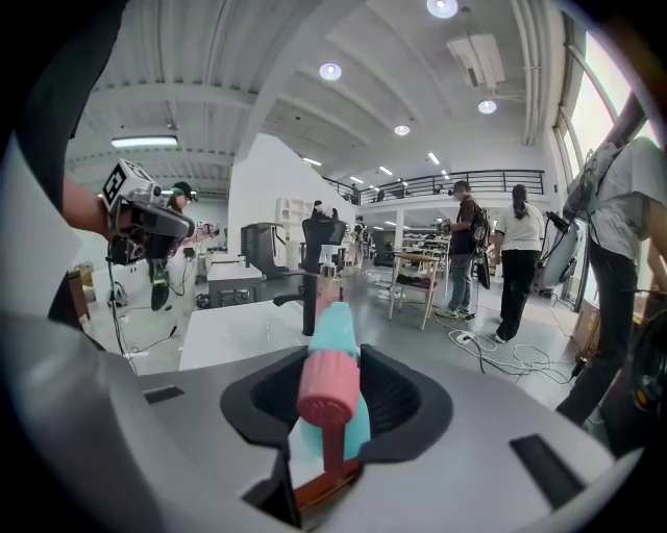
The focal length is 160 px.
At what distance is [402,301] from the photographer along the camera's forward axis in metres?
2.176

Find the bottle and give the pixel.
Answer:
[339,338]

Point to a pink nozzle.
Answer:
[327, 387]

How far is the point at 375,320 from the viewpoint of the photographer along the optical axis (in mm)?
1635

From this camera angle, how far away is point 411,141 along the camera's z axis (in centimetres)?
538.9

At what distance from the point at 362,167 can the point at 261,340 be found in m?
8.638

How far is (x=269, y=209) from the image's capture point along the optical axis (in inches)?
152.30

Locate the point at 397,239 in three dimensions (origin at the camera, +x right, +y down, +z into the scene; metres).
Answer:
(2.667, -1.216, 6.509)

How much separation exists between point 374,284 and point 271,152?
4.235 meters

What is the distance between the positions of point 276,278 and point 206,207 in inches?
168.15

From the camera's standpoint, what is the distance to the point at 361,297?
234.3 cm

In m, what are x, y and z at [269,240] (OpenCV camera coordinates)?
(-1.281, -0.524, 2.899)

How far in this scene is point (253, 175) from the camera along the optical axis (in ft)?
10.437

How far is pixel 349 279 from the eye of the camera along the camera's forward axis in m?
3.454

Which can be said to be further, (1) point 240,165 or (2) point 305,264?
(1) point 240,165

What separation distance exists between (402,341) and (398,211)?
6.259m

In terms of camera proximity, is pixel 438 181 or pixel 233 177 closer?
pixel 233 177

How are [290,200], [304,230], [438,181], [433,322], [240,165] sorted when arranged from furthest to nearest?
[438,181]
[290,200]
[240,165]
[304,230]
[433,322]

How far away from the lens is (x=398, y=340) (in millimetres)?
1238
